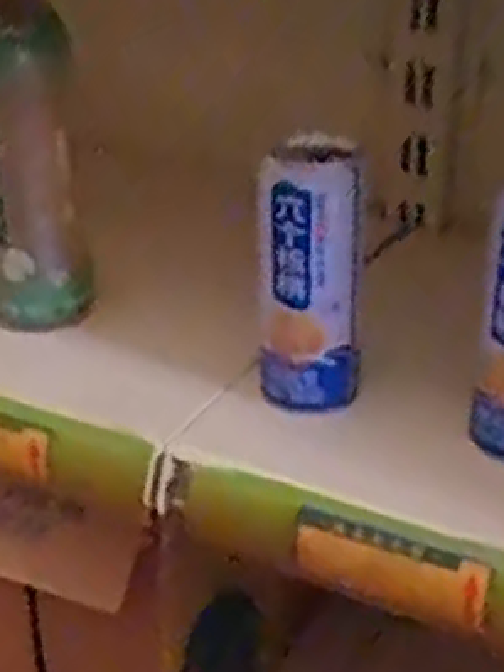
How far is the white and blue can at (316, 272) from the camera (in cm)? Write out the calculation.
Edge pixels: (309, 132), (309, 412)
Physical size ≈ 13.8 cm
Size in the image = 412 - 132 = 280 px
Focal length ≈ 1090 px
Depth = focal length * physical size / size in the image = 1090 * 13.8 / 280 = 53.7 cm
